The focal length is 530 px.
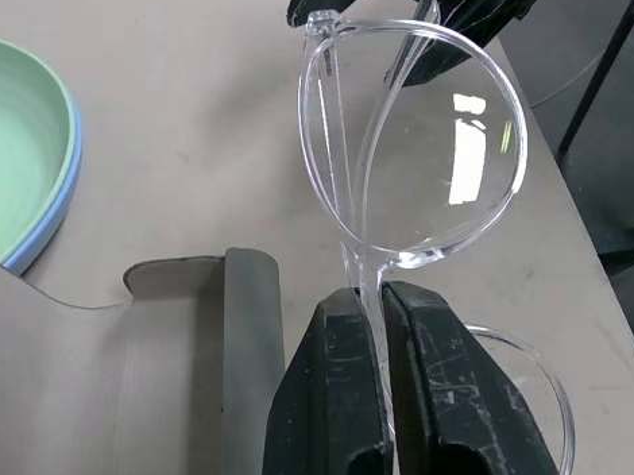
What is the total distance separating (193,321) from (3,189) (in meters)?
0.111

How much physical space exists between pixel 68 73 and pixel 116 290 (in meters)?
0.137

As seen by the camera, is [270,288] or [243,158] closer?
[270,288]

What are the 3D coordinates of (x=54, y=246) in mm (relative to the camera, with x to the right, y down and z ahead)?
(-109, 4, 221)

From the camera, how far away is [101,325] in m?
0.200

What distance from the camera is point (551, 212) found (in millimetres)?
225

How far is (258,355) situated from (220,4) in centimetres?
23.3

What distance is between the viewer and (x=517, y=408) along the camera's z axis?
0.211 ft

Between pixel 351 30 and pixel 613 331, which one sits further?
pixel 613 331

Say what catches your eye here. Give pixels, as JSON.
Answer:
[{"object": "glasses", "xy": [413, 141]}]

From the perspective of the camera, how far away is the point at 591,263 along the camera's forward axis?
0.692ft

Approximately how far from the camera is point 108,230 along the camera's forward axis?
225 mm

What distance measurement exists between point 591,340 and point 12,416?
0.649 ft

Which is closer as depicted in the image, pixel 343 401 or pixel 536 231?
pixel 343 401

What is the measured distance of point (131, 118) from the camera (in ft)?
0.854

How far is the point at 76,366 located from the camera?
189mm

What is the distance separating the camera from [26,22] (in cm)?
30.7

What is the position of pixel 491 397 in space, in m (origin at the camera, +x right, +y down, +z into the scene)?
(0.021, 0.020, 0.065)
